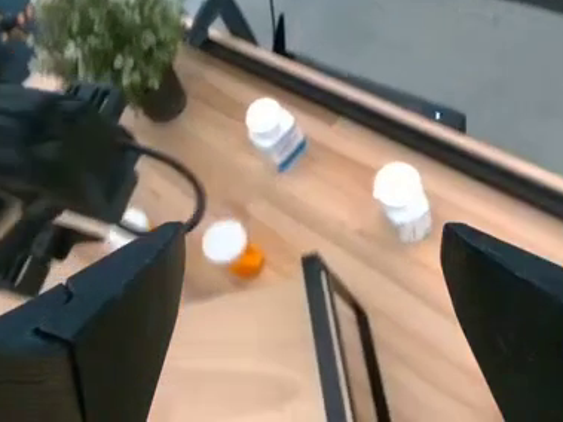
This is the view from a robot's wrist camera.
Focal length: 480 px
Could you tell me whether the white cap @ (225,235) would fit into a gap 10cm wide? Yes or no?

yes

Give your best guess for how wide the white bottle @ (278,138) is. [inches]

2.0in

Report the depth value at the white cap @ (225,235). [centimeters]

47.1cm

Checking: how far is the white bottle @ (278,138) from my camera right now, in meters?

0.518m

